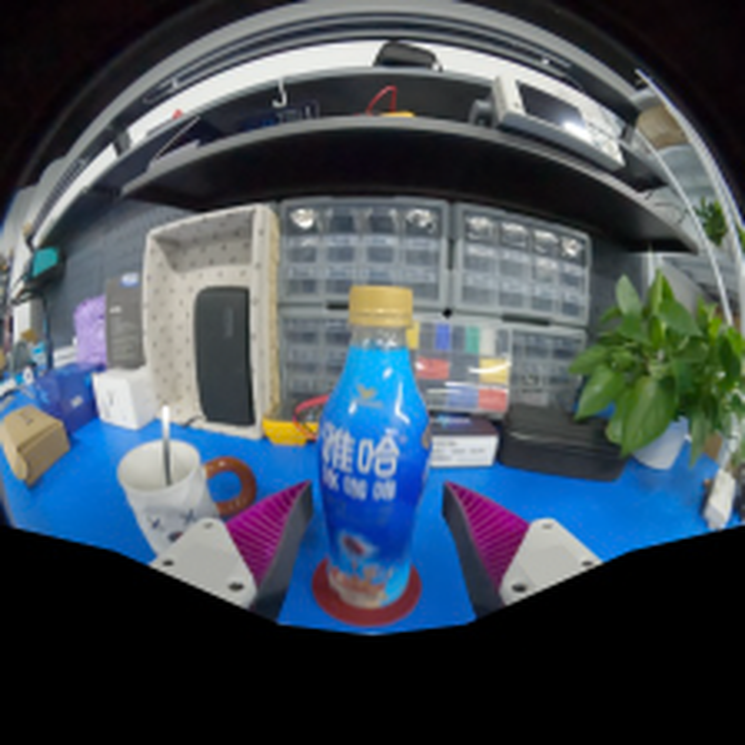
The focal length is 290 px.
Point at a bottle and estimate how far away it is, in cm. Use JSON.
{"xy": [374, 447], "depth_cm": 12.2}
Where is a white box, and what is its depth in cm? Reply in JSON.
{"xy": [128, 400], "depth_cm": 36.6}
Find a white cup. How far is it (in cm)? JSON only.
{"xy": [161, 510], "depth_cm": 14.4}
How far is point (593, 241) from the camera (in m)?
0.520
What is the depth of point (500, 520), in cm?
10.2
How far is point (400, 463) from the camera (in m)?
0.125
